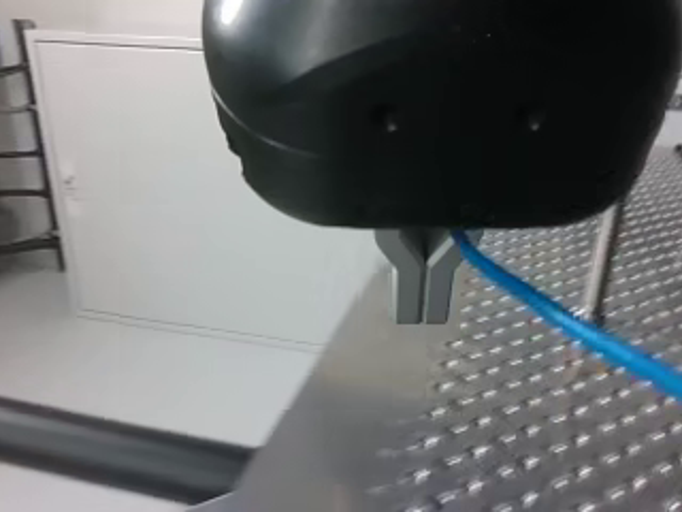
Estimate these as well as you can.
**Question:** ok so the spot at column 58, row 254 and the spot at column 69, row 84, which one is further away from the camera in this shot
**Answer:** The spot at column 58, row 254, it's more distant.

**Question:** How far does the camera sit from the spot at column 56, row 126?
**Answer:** About 1.54 m.

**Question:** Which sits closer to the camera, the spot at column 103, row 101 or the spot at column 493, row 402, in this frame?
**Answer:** The spot at column 493, row 402 is in front.

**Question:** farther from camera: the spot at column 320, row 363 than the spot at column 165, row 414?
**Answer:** no

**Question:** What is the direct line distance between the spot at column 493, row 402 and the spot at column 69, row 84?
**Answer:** ~1.44 m

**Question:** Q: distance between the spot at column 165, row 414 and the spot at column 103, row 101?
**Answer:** Roughly 0.70 m.

